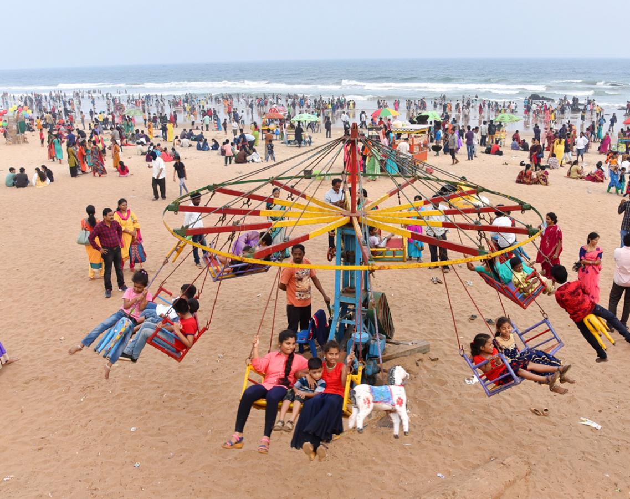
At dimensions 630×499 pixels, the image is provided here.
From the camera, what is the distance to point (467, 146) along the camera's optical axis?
73.4 feet

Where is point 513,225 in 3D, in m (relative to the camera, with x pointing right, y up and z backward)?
(3.00, 0.37, -8.10)

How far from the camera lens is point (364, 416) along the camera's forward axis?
4.65 metres

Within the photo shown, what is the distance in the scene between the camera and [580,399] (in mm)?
6438

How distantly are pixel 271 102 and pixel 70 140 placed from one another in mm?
33017

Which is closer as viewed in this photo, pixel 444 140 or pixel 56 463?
pixel 56 463

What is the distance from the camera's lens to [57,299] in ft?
30.8

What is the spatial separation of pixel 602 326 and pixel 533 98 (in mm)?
53329

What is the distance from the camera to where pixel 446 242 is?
4.76 m

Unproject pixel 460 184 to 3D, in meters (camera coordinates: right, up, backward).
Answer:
(1.82, 0.81, -6.69)

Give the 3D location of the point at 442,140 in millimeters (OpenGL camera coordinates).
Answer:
(6016, 5117, -25141)

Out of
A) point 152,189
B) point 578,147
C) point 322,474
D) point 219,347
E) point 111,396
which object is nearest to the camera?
point 322,474

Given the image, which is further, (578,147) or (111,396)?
(578,147)

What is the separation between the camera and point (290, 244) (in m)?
5.05

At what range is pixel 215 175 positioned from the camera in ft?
65.4

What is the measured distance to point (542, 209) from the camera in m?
14.9

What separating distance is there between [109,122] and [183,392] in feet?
110

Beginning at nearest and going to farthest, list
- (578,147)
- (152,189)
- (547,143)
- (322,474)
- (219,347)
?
1. (322,474)
2. (219,347)
3. (152,189)
4. (578,147)
5. (547,143)

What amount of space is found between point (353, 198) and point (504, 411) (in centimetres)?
305

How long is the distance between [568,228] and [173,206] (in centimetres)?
1050

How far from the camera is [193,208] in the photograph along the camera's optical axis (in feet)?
21.8

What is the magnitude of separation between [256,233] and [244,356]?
2.17m

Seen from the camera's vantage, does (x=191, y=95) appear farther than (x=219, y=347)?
Yes
